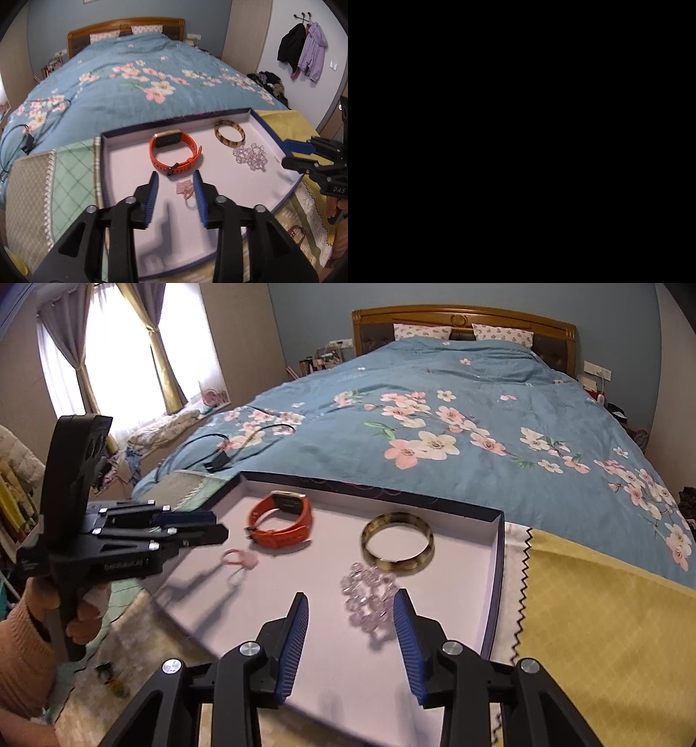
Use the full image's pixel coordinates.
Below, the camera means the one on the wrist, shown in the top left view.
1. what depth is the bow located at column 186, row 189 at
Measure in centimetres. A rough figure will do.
16
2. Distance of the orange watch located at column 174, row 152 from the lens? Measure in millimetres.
195
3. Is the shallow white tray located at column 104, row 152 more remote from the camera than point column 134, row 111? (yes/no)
No
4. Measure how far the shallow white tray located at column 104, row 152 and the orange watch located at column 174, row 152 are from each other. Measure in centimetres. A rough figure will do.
10
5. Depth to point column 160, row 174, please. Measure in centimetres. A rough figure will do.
17
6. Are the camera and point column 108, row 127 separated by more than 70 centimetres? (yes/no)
No
